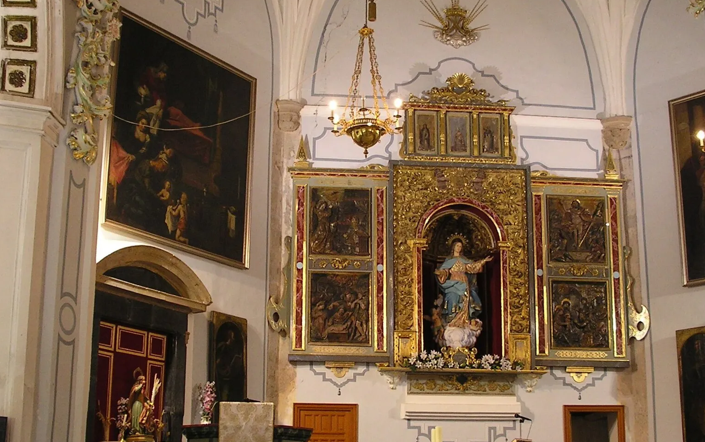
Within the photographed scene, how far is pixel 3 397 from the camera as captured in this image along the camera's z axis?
9167 mm

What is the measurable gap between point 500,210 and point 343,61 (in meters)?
3.53

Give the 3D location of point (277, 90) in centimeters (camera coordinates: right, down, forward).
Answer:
(-119, -207, 1691)

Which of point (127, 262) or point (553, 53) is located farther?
point (553, 53)

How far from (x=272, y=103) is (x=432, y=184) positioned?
2.84 meters

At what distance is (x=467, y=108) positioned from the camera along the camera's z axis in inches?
680

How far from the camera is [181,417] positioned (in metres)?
13.9

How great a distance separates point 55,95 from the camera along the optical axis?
1003cm

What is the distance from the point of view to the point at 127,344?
13.4m

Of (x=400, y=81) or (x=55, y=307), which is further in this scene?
(x=400, y=81)

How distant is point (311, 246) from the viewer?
16330 millimetres

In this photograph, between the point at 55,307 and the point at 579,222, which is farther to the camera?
the point at 579,222

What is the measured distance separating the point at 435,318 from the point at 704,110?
524cm

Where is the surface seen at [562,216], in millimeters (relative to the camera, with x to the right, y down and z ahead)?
(3345, -73, 17064)

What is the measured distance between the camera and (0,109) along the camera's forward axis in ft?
31.9

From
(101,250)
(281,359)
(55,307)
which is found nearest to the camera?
(55,307)

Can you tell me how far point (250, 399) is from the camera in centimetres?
1495

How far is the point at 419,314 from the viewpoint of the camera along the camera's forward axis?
646 inches

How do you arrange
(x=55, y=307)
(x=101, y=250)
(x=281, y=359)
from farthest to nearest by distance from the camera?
1. (x=281, y=359)
2. (x=101, y=250)
3. (x=55, y=307)

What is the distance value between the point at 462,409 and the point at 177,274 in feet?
16.2

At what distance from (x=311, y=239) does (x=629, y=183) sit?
206 inches

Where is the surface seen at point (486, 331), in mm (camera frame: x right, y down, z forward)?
(2132, 1773, 17014)

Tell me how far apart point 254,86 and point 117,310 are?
15.7ft
